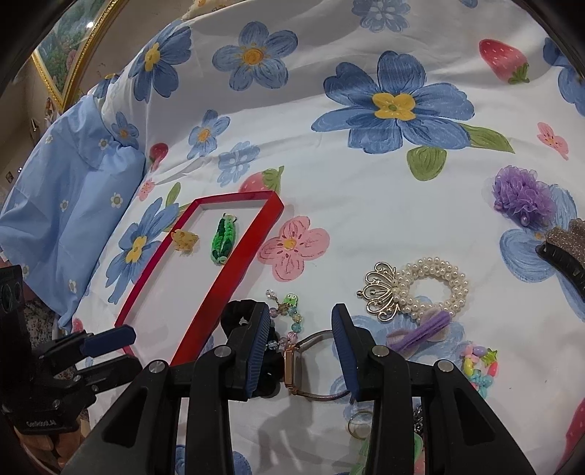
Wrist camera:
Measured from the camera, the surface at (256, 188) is 34.2 cm away.
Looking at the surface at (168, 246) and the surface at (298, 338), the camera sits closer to the surface at (298, 338).
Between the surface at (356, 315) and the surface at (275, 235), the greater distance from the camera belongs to the surface at (275, 235).
